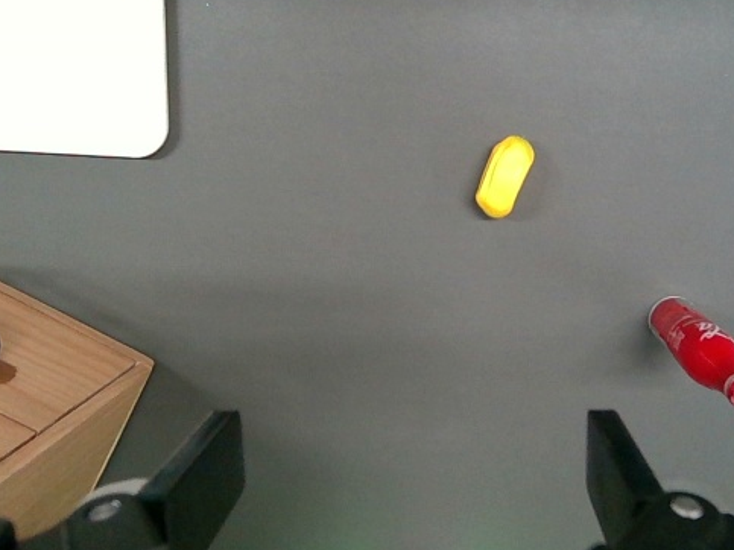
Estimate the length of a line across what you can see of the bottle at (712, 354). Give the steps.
True size ≈ 4.8 cm
Edges: (691, 376), (730, 337)
Size in pixels = √((730 - 691)² + (376 - 337)²) = 55 px
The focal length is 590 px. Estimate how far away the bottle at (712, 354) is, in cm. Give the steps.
Depth = focal length × true size / size in pixels = 590 × 4.8 / 55 = 51.5 cm
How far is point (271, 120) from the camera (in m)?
0.606
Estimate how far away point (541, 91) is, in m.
0.598
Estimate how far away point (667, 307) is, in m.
0.617
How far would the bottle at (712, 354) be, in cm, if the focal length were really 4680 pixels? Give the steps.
Depth = focal length × true size / size in pixels = 4680 × 4.8 / 55 = 408.4 cm
